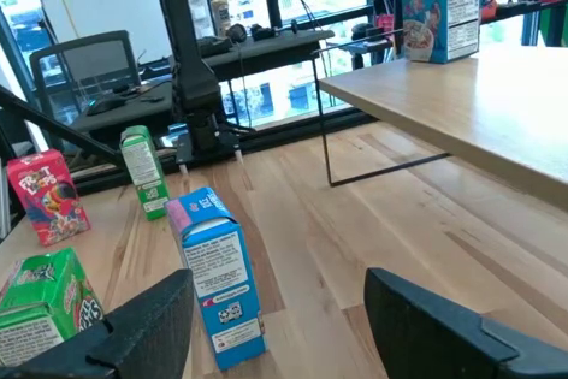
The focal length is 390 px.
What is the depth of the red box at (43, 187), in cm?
57.0
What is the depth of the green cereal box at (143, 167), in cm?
55.7
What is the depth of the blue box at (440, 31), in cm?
41.1
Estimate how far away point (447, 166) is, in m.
0.529
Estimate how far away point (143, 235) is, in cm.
54.7
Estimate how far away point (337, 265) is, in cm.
39.2
